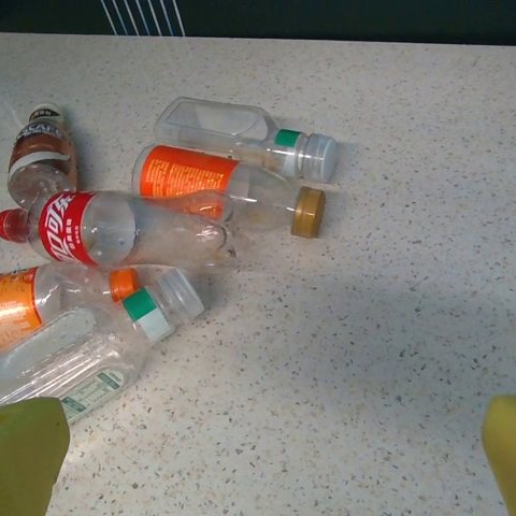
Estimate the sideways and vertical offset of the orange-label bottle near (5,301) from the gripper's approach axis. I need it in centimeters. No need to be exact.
left 19 centimeters, then down 9 centimeters
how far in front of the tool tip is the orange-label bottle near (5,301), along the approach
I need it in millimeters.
~189 millimeters
